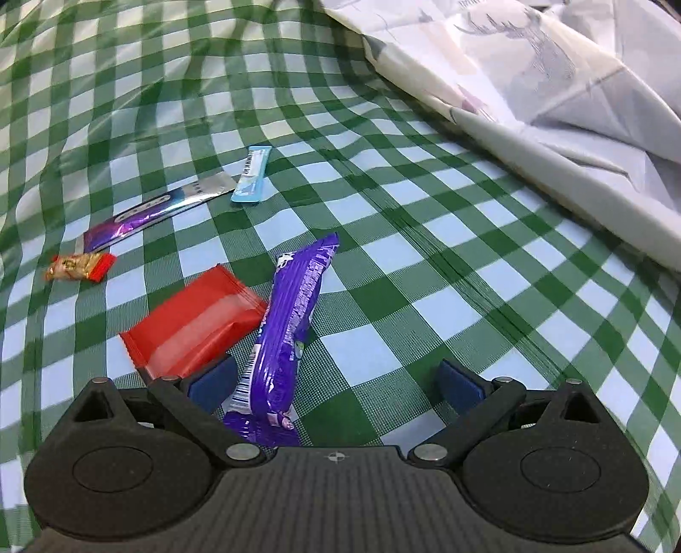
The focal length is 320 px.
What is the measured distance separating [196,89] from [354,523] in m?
0.40

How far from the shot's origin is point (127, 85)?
24.0 centimetres

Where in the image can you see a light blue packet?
[252, 175]

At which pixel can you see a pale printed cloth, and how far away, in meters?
(532,77), 0.355 meters

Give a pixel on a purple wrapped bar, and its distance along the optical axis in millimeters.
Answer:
(285, 336), 132 millimeters

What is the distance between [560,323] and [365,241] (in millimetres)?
139

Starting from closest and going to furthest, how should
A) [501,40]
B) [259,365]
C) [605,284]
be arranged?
[259,365]
[605,284]
[501,40]

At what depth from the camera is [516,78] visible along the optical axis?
370 mm

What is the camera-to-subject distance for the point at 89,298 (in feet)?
0.56

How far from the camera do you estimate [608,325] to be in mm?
159

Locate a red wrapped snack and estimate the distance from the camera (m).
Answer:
[196,328], 0.147 m

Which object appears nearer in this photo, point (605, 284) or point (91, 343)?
point (91, 343)

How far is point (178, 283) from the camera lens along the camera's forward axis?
17.9 centimetres

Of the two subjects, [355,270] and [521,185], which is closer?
[355,270]

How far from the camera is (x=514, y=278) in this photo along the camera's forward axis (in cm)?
19.0

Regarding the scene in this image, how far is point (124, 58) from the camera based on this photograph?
231mm

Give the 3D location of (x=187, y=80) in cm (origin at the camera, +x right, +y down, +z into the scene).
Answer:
(-17.3, -23.2, 28.0)

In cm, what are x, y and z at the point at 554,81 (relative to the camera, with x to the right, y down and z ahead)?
(33.9, -31.8, 33.7)

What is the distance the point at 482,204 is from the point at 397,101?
0.796ft

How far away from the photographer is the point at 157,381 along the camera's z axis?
8.2cm

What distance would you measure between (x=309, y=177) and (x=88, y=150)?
23.4 centimetres
